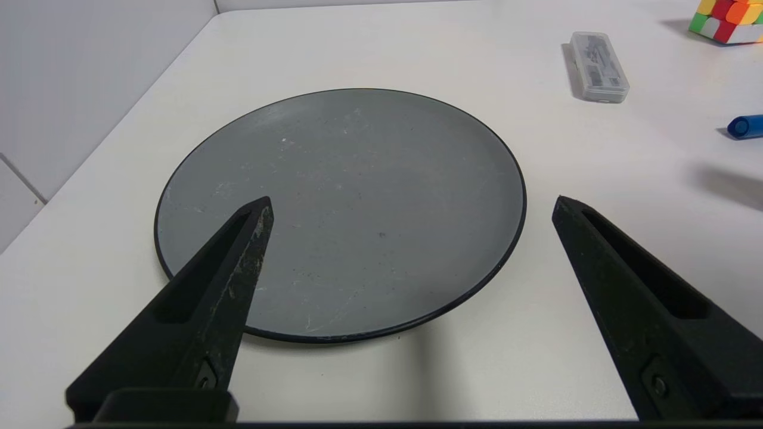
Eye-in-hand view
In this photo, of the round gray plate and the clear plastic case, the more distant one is the clear plastic case.
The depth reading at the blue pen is 28 centimeters.
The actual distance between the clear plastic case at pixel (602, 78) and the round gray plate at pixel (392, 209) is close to 25 centimeters.
